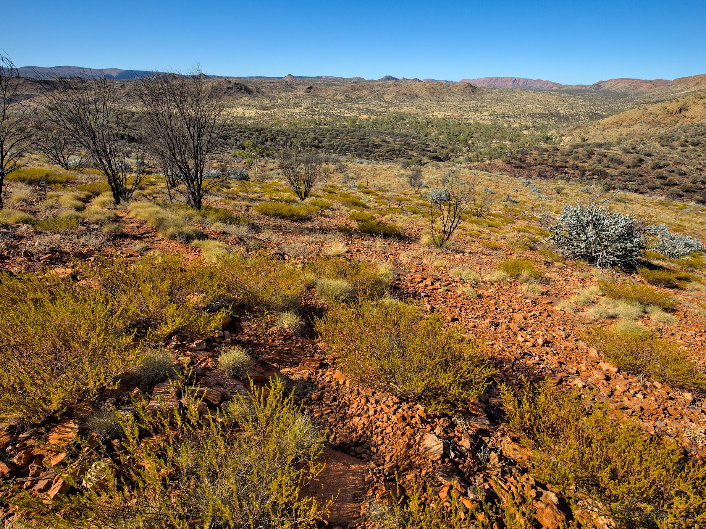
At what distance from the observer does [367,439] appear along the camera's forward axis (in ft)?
8.20

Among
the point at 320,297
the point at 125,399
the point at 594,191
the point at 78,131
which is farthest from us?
the point at 594,191

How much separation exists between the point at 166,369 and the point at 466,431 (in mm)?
2706

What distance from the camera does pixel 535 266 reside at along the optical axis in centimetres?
810

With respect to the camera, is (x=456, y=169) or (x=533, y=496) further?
(x=456, y=169)

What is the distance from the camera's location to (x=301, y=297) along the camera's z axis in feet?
15.6

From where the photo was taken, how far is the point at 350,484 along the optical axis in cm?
210

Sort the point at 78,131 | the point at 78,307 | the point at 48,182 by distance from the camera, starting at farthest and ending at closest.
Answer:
the point at 48,182 > the point at 78,131 > the point at 78,307

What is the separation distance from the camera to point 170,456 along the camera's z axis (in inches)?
69.2

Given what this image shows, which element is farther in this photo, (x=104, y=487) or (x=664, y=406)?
(x=664, y=406)

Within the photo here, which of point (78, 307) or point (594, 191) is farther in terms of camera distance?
point (594, 191)

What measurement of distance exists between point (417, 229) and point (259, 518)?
10428 millimetres

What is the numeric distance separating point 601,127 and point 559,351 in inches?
2192

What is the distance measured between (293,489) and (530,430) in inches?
82.5

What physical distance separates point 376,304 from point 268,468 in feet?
8.98

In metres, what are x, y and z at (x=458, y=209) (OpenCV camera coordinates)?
(5.86, -3.03, 16.44)

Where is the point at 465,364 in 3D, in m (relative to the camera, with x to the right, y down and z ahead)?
(1.10, 0.97, 2.89)

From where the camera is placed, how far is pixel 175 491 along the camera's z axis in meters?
1.74

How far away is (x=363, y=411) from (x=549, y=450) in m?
1.55

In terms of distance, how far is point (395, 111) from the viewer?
75.6 metres

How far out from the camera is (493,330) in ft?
14.9

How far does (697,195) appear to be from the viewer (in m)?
24.4

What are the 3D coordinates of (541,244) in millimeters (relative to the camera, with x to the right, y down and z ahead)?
(6721, -723, 10533)
